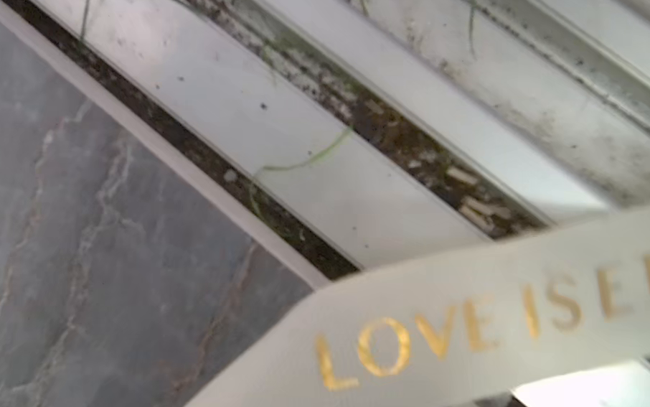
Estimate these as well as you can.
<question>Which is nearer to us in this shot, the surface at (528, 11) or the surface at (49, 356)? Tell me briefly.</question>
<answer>The surface at (49, 356) is nearer the lens.</answer>
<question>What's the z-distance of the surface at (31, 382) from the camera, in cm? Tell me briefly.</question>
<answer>Estimated at 9.7 centimetres.</answer>
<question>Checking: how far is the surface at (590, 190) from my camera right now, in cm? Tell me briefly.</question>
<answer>I'd estimate 10.6 centimetres.</answer>
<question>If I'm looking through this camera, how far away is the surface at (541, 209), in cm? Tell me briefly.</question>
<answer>Roughly 10.5 centimetres.</answer>
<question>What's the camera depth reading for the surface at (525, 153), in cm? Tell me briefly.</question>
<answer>Around 10.6 centimetres.</answer>
